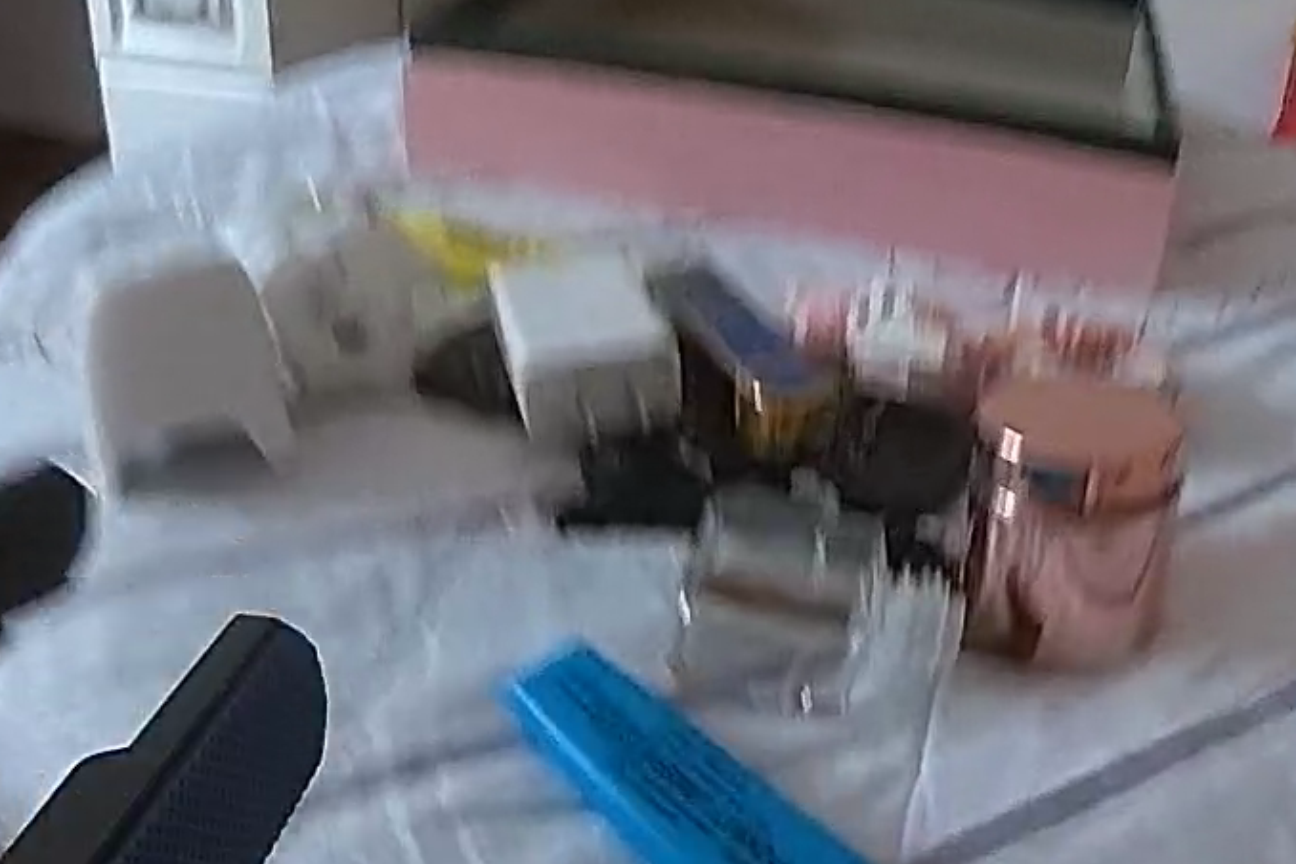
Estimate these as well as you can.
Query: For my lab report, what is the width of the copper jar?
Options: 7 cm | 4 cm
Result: 4 cm
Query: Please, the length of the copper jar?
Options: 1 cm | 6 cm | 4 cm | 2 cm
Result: 6 cm
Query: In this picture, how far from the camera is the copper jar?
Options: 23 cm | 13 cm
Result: 23 cm
